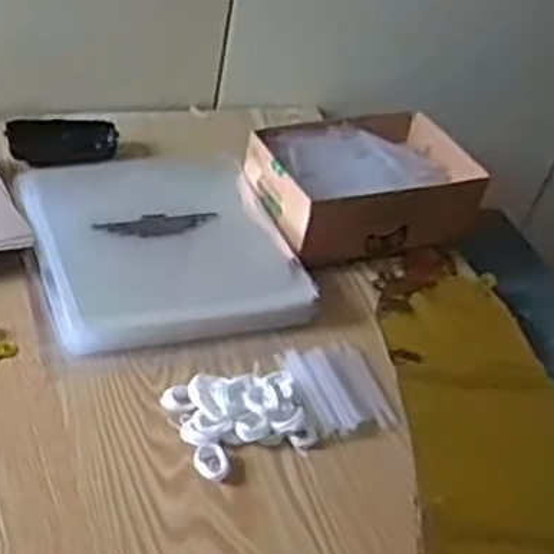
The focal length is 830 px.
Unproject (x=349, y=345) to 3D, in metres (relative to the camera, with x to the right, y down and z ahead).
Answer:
(0.058, 0.059, 0.714)

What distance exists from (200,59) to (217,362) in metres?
0.43

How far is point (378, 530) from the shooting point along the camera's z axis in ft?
1.89

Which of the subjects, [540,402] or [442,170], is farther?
[442,170]

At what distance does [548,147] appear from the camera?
1269 millimetres

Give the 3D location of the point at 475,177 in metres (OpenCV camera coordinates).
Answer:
(0.175, -0.085, 0.835)

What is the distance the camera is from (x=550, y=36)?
1179 millimetres

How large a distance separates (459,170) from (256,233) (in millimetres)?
209

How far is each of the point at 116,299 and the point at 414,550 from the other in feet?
0.99

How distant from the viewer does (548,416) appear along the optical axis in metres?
0.70

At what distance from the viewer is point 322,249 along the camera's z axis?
0.80 m

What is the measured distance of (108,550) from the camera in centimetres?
51.0

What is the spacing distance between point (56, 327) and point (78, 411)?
0.09 m

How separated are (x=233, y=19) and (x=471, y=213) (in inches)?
13.08

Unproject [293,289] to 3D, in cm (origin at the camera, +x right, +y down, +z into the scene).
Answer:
(1.1, 1.3, 71.9)

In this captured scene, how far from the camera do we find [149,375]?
643 mm

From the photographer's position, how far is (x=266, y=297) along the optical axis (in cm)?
70.9

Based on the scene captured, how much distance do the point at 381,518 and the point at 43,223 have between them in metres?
0.38

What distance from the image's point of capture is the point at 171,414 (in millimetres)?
607
